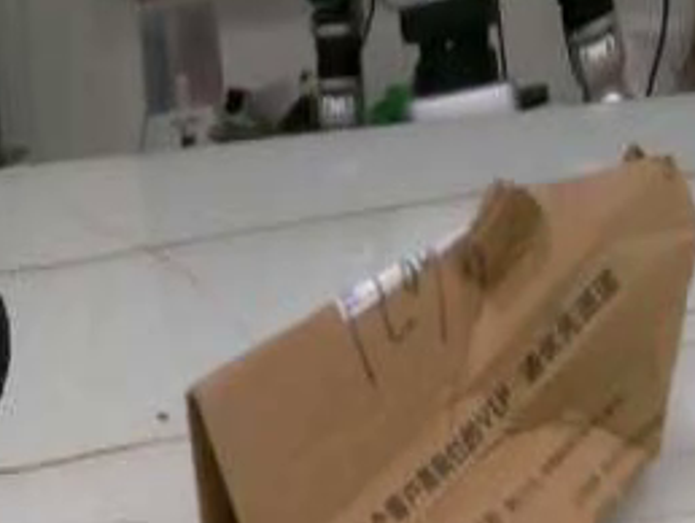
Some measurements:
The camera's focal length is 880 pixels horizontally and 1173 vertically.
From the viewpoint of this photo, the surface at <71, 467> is 42.3 cm away.
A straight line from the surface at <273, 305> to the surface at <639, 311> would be 27.5 cm long.
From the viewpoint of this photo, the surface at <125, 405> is 47.2 cm away.
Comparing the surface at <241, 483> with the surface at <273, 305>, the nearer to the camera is the surface at <241, 483>.
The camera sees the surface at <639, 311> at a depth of 33.9 cm.
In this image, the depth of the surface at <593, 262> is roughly 34.0 cm.
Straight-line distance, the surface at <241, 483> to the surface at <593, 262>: 15.3 cm.
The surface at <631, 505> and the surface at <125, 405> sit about 26.7 cm from each other.
